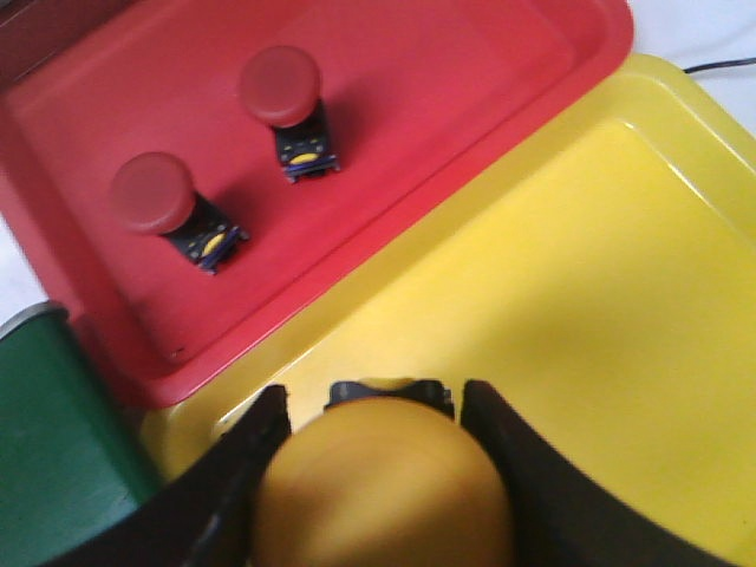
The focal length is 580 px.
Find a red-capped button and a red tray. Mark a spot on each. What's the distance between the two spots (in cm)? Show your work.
Red-capped button: pixel (279, 85), depth ≈ 26.7 cm
Red tray: pixel (437, 85), depth ≈ 34.0 cm
Gap across the image ≈ 8.4 cm
Depth gap = 34.0 - 26.7 = 7.3 cm
Distance = √(gap across the image² + depth gap²) = √(8.4² + 7.3²) = 11.1 cm
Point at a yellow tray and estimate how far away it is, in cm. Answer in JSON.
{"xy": [581, 280], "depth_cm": 30.3}
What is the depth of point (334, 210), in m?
0.329
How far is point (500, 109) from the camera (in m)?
0.332
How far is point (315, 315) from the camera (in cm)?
29.4
